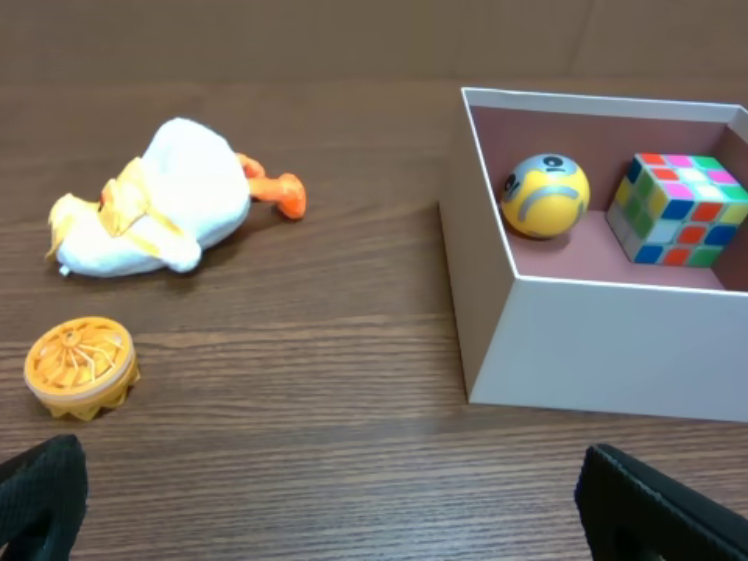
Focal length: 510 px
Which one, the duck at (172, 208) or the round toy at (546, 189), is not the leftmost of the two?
The round toy
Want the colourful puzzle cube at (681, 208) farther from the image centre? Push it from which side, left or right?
Left
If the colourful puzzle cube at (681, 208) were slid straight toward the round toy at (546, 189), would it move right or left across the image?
Left
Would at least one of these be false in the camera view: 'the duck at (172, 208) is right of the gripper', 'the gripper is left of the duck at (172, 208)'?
Yes
